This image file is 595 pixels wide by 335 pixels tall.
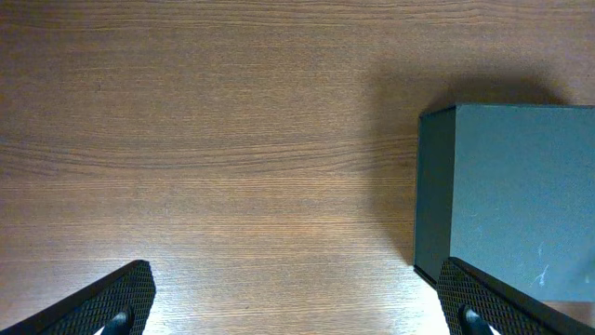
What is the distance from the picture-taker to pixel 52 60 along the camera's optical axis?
346 mm

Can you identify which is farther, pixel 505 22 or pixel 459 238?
pixel 505 22

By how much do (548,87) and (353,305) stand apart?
0.35 m

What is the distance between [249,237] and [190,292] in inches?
3.87

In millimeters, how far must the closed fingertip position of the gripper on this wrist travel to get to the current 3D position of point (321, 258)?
277

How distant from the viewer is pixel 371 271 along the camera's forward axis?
1.188ft

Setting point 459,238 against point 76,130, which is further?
point 76,130

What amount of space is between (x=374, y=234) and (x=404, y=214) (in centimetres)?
4.3

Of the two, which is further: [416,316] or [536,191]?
[416,316]

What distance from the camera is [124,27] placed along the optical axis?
1.136ft

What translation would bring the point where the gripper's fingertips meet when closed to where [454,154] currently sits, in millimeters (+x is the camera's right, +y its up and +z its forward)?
(143, 47, 180)

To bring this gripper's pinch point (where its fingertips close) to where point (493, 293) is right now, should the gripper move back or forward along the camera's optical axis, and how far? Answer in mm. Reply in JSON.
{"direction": "back", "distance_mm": 25}

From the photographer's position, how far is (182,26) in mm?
347

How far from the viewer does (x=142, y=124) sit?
1.151 feet

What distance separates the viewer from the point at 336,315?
36.4 centimetres

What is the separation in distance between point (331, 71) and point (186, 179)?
0.21m

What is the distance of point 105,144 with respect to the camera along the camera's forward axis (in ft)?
1.15

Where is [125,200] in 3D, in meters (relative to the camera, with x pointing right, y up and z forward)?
(-0.204, -0.038, 0.354)

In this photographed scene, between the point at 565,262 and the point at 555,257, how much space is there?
1.1 cm

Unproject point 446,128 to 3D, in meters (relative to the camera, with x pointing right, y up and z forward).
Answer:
(0.142, 0.038, 0.289)

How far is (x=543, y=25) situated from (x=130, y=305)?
478 millimetres

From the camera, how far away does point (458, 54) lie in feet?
1.16

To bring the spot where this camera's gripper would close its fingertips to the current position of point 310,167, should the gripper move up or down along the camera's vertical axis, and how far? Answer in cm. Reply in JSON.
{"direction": "up", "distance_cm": 3.4}

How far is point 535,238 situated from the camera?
10.96 inches

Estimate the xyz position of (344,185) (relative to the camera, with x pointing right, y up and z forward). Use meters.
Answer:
(0.054, -0.021, 0.357)
